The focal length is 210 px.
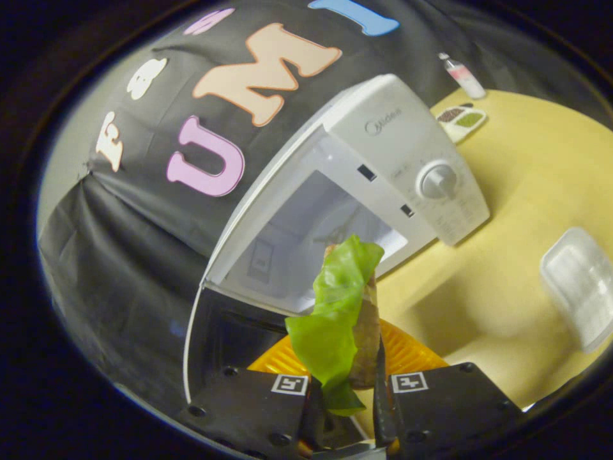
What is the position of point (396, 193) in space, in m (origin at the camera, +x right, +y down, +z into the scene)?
(0.098, -0.047, 0.210)

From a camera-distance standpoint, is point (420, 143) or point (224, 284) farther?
point (224, 284)

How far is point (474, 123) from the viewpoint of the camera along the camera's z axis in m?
0.31

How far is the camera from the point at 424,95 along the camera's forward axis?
463 mm

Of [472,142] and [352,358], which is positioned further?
[472,142]

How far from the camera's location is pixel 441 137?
15.2 cm

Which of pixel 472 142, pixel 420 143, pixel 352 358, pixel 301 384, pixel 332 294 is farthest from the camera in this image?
pixel 472 142

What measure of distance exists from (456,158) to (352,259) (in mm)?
171

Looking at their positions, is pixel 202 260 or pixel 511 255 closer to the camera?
pixel 511 255

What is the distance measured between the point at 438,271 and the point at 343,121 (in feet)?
0.89

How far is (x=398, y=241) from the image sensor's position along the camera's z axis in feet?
1.00

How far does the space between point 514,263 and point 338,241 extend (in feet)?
1.14

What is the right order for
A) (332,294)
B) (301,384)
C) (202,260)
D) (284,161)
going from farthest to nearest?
(202,260), (284,161), (332,294), (301,384)

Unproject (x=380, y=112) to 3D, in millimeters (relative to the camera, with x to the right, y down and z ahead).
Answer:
(60, -122, 149)

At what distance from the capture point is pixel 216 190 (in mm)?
751

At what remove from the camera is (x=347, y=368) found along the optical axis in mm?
76

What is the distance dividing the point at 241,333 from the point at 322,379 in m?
0.34

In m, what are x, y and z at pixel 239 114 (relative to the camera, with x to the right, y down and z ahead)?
(-0.238, -0.420, 0.547)

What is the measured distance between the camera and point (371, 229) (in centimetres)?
37.9

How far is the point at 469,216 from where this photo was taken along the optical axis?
21.2cm

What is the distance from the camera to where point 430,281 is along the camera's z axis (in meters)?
0.27

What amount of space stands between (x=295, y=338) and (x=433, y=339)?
0.24 meters

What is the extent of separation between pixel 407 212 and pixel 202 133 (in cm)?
72.0
